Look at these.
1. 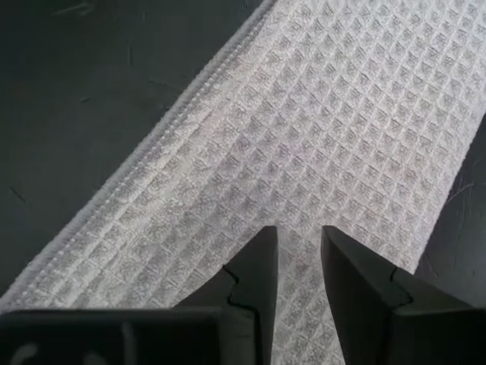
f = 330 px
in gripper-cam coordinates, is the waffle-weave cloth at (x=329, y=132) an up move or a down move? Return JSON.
{"estimate": "up"}
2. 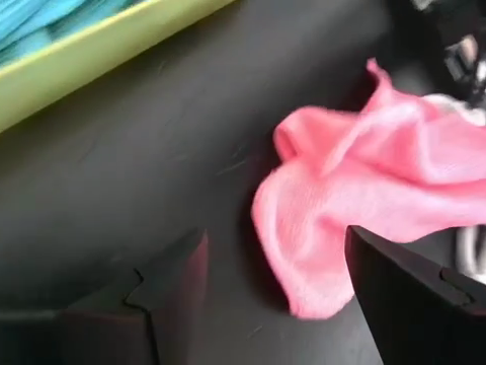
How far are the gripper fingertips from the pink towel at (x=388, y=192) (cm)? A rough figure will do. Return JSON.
{"estimate_cm": 13}
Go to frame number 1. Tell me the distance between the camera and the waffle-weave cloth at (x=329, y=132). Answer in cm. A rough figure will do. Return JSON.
{"estimate_cm": 12}
